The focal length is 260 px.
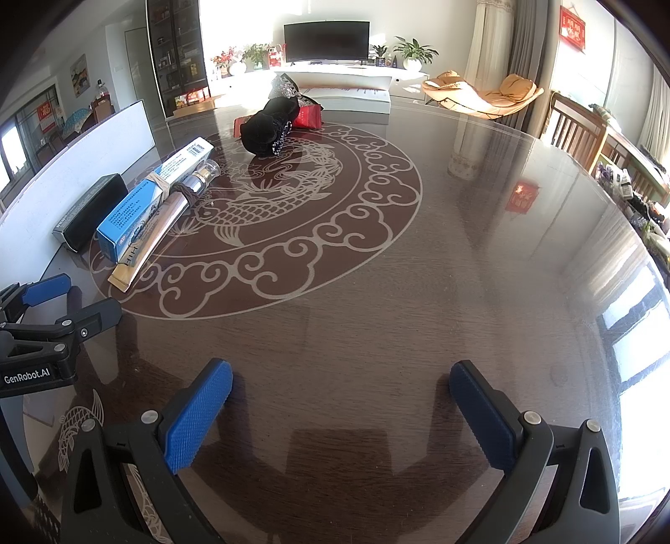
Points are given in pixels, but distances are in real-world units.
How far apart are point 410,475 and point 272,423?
6.4 cm

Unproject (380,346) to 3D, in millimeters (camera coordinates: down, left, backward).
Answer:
(29, -20, -122)

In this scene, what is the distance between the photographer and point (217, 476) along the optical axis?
3.24 inches

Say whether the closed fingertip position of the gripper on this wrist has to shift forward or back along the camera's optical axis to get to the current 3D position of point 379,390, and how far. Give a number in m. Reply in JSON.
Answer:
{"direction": "back", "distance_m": 0.020}

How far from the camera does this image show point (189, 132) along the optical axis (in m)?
0.348

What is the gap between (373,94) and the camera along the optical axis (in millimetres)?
358

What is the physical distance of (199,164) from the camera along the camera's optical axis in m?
0.197

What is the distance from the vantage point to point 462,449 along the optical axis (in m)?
0.090

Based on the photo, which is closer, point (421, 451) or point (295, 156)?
point (421, 451)

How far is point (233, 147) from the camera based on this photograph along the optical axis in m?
0.272

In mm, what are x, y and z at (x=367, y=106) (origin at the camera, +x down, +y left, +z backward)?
(-298, -46, -346)

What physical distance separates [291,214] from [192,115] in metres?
0.552

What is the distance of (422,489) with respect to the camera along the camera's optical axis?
8.1 centimetres

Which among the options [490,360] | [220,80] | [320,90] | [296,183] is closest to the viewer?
[490,360]

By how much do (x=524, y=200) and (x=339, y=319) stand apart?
24.0 cm

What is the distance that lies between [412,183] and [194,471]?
257 millimetres

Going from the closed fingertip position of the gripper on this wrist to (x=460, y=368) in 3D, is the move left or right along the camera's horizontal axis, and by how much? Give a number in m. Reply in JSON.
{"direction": "right", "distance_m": 0.051}

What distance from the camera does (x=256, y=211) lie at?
18.6cm

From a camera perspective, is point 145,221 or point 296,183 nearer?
point 145,221

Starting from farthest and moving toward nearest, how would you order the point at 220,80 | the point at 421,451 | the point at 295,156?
the point at 220,80, the point at 295,156, the point at 421,451

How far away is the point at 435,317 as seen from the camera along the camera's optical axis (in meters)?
0.132

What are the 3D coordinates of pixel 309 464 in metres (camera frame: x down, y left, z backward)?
(0.074, 0.012, -0.089)

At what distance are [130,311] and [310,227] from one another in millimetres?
141

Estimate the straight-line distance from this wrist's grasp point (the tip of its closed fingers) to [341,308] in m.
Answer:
0.026

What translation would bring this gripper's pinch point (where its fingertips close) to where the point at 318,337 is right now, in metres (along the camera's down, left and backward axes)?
(-0.012, 0.011, 0.004)

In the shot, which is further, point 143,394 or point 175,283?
point 175,283

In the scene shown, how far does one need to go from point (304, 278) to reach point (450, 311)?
8.4cm
